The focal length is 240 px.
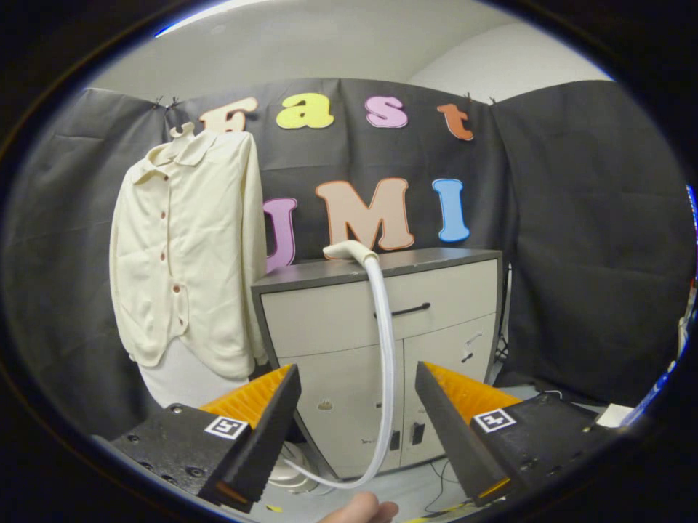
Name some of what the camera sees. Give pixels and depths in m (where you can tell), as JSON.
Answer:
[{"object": "grey cabinet", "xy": [331, 325], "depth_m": 0.411}, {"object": "person", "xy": [358, 509]}, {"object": "cream button-front shirt", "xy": [187, 255], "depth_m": 0.392}]

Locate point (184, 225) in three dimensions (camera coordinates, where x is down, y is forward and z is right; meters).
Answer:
(-0.087, 0.395, -0.334)

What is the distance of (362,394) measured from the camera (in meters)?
0.44

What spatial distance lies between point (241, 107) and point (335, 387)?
1180mm

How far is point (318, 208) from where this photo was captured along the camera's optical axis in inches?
32.23

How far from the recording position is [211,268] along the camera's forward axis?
397mm

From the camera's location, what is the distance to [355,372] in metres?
0.43

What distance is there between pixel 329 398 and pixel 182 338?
0.34m

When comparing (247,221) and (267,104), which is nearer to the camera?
(247,221)

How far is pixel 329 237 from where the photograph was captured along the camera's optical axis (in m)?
0.84

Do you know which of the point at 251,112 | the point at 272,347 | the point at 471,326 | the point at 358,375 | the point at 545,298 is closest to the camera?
the point at 272,347

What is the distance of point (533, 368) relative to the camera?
1.03m

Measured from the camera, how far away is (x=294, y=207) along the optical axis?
31.68 inches

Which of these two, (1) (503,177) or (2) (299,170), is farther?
(1) (503,177)

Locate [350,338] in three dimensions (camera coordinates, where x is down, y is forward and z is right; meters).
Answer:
(0.164, 0.420, 0.001)

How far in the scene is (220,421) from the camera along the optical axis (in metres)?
0.06

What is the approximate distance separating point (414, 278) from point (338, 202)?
0.51m

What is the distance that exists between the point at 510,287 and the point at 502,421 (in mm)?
1349
